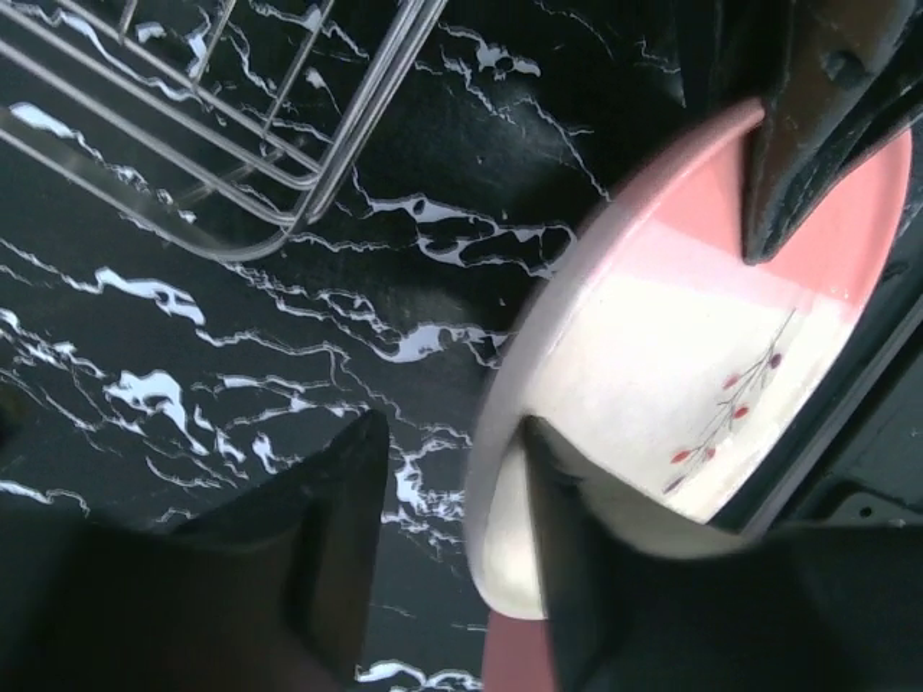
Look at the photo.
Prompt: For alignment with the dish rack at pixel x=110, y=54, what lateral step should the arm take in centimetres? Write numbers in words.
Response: fourteen centimetres left

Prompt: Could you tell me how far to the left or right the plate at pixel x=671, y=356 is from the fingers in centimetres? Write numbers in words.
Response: seven centimetres right

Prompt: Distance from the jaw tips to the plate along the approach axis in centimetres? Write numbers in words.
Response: four centimetres

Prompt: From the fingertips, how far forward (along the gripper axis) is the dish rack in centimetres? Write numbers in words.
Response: sixteen centimetres

